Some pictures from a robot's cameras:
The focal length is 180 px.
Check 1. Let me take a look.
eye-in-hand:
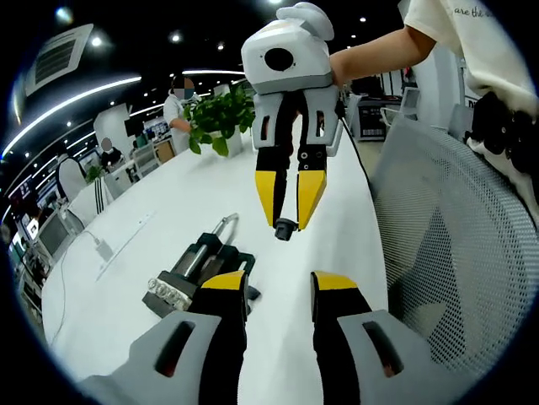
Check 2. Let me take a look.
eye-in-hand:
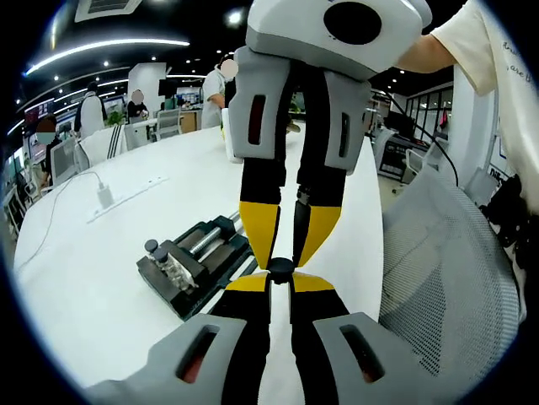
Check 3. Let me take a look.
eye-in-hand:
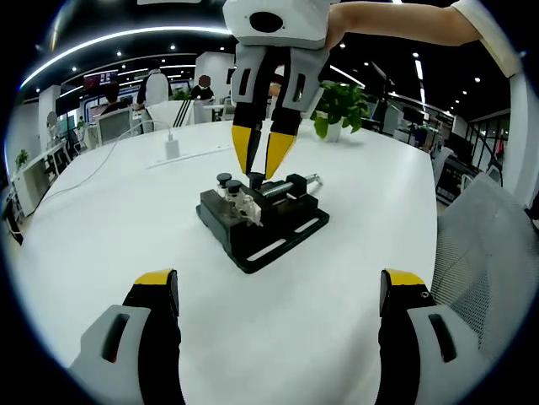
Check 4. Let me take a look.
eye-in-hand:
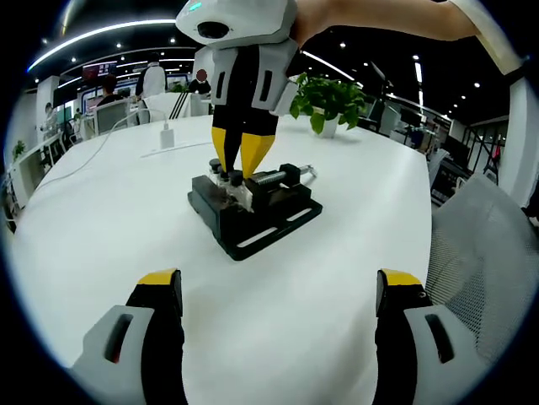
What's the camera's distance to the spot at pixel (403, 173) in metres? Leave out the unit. 0.523
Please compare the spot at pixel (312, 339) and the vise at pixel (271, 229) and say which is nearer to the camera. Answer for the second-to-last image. spot at pixel (312, 339)
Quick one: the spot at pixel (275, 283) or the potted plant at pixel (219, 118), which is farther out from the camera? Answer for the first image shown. potted plant at pixel (219, 118)
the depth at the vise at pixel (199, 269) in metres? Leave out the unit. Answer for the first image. 0.219
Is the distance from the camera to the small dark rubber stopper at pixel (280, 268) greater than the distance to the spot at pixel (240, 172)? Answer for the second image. no
